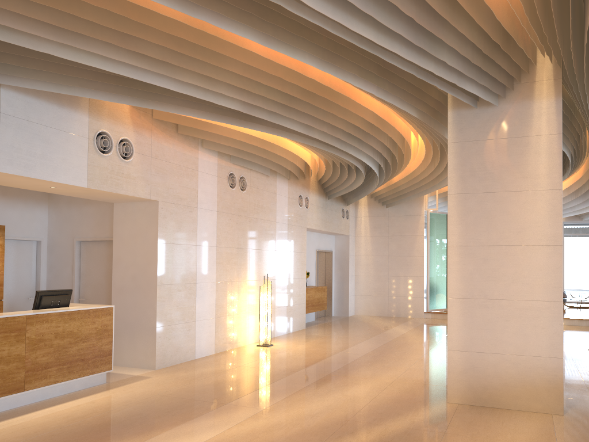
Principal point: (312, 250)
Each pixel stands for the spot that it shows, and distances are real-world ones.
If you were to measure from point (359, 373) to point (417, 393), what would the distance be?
1340 mm

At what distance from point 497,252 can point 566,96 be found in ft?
9.33

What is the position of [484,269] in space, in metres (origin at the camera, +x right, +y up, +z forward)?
(2.02, -0.22, 5.99)

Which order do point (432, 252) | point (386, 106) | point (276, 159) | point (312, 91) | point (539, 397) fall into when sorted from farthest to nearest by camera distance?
point (432, 252)
point (276, 159)
point (386, 106)
point (312, 91)
point (539, 397)

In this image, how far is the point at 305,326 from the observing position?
43.0 feet

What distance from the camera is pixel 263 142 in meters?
9.67

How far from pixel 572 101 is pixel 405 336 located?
620 centimetres

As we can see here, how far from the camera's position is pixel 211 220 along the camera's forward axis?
9.21m

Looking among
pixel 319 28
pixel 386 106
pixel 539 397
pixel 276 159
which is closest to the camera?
pixel 319 28

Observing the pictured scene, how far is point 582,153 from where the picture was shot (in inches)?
390

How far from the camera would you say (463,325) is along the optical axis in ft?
19.9

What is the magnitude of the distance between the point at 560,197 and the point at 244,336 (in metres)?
6.60

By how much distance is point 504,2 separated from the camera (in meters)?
4.88

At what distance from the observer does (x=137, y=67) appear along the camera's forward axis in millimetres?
5197

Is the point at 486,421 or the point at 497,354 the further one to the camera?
the point at 497,354

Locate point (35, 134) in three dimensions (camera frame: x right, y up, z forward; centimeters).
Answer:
(-320, 134, 590)

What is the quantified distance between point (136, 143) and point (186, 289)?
8.19 ft

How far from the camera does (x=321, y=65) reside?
491 centimetres

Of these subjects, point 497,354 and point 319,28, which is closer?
point 319,28

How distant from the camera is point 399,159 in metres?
12.0

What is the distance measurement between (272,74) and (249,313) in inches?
225

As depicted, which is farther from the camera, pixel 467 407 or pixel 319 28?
pixel 467 407

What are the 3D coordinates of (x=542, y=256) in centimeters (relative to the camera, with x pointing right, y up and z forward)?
(260, -7, 575)
